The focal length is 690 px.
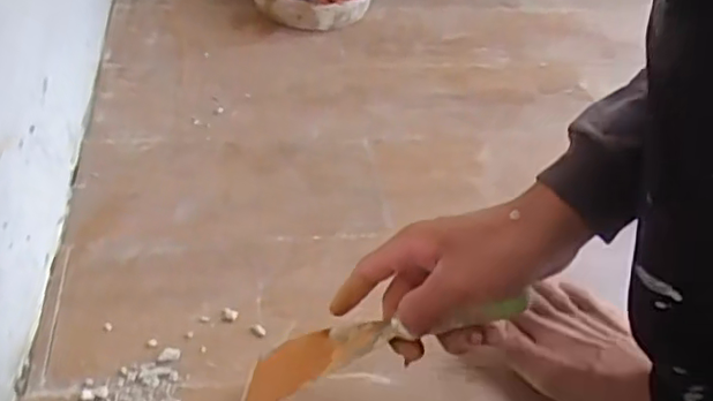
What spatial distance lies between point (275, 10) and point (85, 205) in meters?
0.399

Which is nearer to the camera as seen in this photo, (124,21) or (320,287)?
(320,287)

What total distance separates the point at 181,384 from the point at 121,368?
1.95 inches

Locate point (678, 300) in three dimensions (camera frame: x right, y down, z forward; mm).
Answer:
(153, 47, 337)

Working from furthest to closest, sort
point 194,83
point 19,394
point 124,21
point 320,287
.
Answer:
point 124,21 > point 194,83 > point 320,287 > point 19,394

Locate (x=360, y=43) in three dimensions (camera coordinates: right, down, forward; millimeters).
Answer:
(5, -214, 933)

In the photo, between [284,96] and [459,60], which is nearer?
[284,96]

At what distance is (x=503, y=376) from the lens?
1.844 feet

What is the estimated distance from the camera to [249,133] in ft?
2.486

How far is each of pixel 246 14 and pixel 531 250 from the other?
26.19 inches

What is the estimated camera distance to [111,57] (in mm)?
832

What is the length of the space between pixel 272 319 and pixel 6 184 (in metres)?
0.233

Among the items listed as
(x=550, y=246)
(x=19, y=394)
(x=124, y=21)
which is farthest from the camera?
(x=124, y=21)

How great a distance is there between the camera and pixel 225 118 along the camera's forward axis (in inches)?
30.43

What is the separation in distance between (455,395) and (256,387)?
0.542 ft

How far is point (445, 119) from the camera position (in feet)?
2.698

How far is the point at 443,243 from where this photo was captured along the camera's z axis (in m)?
0.409

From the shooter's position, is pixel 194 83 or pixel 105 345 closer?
pixel 105 345

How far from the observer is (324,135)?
2.535 feet

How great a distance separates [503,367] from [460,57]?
0.492 m

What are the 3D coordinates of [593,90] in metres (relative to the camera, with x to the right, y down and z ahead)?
(0.308, -0.144, 0.910)

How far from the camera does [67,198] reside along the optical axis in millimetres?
649

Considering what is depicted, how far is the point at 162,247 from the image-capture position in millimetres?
630
